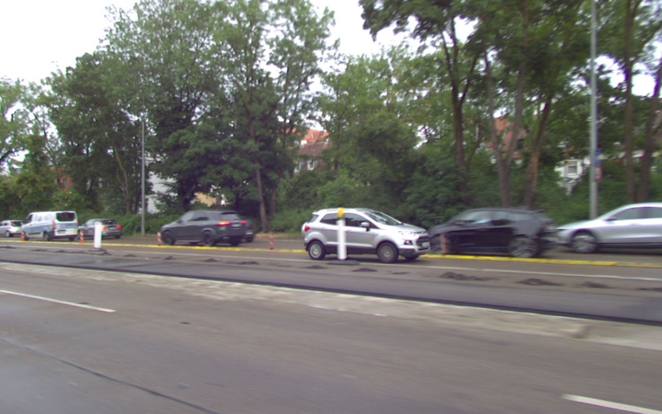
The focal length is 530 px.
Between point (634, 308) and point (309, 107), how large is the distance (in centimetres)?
2720

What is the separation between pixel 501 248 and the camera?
1714 centimetres

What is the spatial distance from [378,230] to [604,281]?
20.5ft

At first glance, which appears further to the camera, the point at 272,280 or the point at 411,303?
the point at 272,280

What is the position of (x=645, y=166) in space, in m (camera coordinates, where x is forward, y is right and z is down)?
(22.36, 12.08, -1.50)

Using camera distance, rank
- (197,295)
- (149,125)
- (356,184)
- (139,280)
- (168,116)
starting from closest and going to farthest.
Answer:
(197,295), (139,280), (356,184), (168,116), (149,125)

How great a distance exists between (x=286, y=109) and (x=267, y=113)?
1.34 meters

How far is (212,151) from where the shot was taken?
31.2 meters

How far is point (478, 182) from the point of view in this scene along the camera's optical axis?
24.8 m

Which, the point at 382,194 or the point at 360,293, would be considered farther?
the point at 382,194

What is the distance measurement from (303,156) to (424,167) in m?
13.0

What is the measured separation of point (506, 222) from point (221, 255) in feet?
33.3

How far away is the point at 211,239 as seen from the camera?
2418 centimetres

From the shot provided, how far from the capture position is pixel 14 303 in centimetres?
914

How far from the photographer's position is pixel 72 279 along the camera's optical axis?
1266 centimetres

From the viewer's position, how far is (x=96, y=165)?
43.1 m

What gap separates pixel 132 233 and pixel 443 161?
23.0 meters

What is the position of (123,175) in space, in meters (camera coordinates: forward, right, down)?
(38.88, -15.84, -2.37)

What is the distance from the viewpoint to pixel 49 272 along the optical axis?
50.8ft

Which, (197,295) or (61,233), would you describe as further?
(61,233)

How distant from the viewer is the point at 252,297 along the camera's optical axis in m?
10.1

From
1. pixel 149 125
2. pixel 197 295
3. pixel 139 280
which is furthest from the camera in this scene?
pixel 149 125

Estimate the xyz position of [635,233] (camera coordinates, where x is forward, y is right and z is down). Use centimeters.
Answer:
(1789, 937, 80)
